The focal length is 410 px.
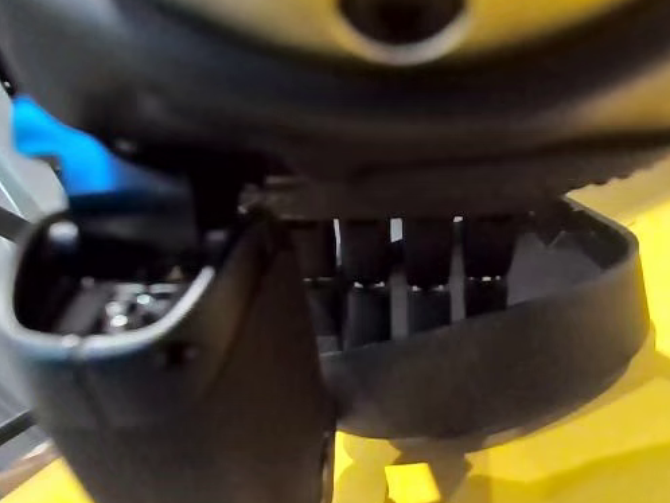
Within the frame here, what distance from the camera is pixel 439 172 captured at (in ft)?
0.18

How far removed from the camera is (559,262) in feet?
0.38

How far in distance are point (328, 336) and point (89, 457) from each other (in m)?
0.06

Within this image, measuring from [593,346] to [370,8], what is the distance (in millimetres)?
90

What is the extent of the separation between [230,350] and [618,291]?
91mm

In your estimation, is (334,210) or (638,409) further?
(638,409)

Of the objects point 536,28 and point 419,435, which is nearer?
point 536,28

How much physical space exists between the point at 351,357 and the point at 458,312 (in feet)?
0.10

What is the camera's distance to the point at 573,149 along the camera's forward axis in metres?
0.05

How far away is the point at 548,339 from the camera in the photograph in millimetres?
91

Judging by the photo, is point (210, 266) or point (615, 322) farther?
point (615, 322)

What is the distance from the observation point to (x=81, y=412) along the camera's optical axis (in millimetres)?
47

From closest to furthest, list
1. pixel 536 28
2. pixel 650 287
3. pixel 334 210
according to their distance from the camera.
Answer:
pixel 536 28, pixel 334 210, pixel 650 287

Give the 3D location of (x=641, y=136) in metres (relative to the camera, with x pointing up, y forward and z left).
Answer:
(0.015, 0.052, -0.040)

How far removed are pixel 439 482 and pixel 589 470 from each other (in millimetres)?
35

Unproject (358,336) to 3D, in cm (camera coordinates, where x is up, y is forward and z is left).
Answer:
(-2.3, 10.6, -0.6)

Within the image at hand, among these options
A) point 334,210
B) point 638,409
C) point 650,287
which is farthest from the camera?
point 650,287

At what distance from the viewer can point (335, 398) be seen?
0.312 ft

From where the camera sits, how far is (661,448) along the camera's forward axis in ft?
0.26

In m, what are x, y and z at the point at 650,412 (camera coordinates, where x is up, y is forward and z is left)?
(-0.037, 0.087, -0.073)

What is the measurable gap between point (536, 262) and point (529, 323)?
3.4 centimetres

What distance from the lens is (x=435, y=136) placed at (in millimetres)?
50

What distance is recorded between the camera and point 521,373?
0.09 m
